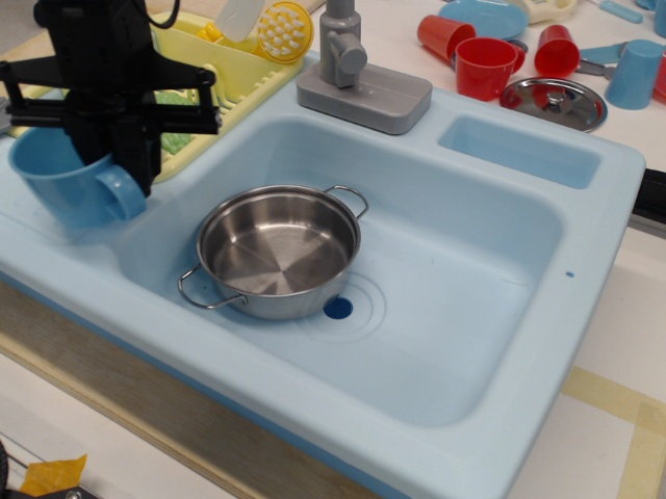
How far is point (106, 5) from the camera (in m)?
0.257
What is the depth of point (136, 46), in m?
0.290
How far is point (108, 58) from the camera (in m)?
0.271
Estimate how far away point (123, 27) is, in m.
0.274
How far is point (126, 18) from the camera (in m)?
0.276
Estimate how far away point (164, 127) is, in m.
0.300
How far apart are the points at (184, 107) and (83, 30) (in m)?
0.055
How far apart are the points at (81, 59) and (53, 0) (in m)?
0.030
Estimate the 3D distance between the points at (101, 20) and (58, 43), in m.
0.024
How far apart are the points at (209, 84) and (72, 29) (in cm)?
6.0
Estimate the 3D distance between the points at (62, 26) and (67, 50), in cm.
1.1
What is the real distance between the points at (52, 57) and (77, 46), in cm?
3.8
